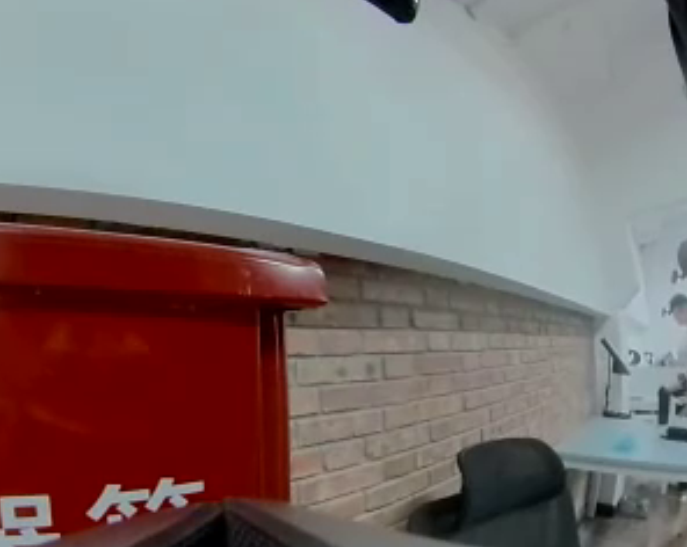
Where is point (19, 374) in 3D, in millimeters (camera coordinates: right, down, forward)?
(-110, 33, 83)

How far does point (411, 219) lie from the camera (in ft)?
2.355

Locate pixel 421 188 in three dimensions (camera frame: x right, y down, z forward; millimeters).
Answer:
(163, -175, 761)

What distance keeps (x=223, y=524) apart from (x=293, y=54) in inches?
26.65

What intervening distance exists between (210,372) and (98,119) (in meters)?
0.385

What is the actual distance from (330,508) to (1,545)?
0.685m

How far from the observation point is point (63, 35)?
1.038ft

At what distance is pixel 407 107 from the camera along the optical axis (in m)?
0.790

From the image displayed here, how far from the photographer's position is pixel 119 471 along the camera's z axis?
0.101 m

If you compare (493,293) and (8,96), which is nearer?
(8,96)

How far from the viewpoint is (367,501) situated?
2.299 ft

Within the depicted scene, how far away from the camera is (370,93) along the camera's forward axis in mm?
703

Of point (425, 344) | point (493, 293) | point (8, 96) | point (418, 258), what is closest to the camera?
point (8, 96)

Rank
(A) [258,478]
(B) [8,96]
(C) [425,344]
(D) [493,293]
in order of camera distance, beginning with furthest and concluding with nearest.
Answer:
(D) [493,293]
(C) [425,344]
(B) [8,96]
(A) [258,478]

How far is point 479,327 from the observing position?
1.160 m

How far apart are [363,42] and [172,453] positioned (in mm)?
858

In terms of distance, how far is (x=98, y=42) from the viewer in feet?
1.141

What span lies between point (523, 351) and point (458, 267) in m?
0.822

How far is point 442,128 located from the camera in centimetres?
88.7

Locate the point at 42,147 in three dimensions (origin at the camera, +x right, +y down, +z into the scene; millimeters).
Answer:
(-315, -158, 288)

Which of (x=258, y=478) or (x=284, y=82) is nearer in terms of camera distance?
(x=258, y=478)

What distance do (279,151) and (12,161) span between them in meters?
0.357

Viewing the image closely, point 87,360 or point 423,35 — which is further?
point 423,35
